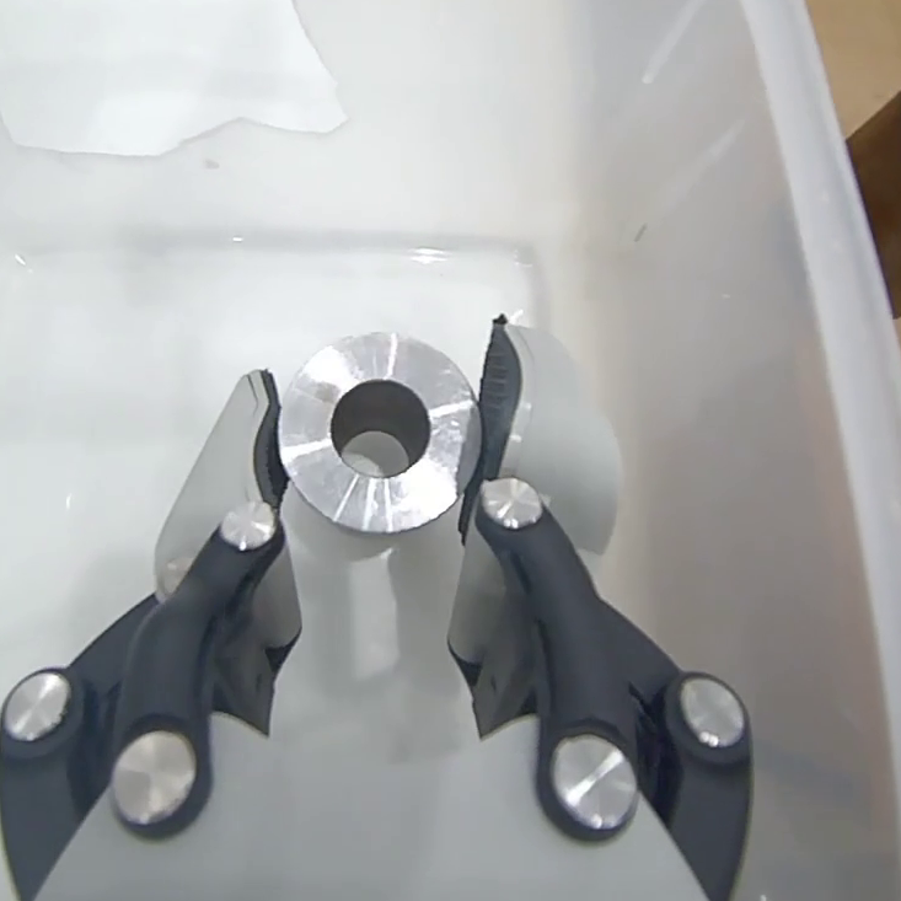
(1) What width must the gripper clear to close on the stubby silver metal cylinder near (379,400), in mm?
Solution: 37
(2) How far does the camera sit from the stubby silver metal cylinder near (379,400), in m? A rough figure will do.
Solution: 0.12
